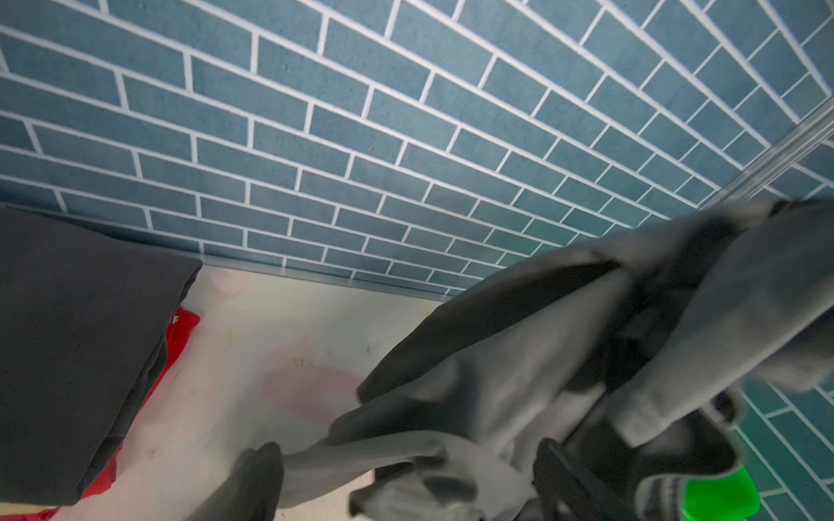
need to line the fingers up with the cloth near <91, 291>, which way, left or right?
Left.

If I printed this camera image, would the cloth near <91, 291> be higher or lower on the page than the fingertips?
Higher.

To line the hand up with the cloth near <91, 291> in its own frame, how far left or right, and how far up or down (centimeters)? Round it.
Left: 28 cm, then down: 4 cm.

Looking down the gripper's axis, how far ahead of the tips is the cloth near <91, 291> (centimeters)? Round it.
17 cm.

